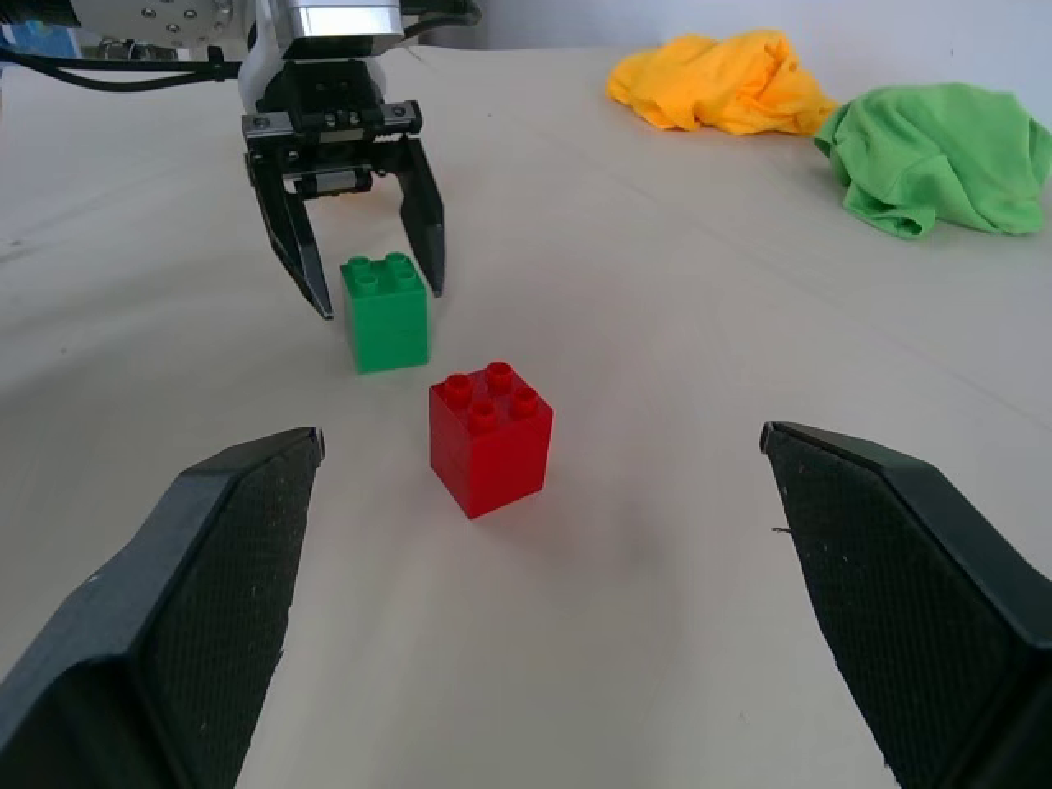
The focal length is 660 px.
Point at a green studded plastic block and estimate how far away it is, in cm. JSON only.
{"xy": [385, 295], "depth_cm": 26.5}
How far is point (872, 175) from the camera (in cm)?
48.7
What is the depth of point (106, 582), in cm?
6.0
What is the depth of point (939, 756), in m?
0.064
